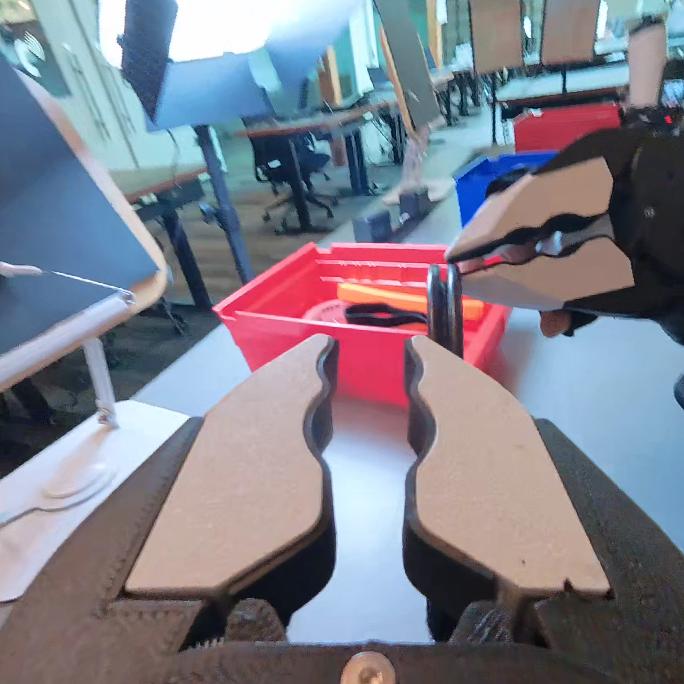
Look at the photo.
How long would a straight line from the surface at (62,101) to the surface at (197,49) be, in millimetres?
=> 5105 mm
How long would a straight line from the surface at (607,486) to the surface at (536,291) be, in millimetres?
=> 150 mm
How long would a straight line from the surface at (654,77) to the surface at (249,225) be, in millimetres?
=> 3535 mm
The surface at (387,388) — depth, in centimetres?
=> 47.1 cm
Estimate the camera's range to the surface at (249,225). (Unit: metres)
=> 4.137 m
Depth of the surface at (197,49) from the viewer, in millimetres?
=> 634 mm
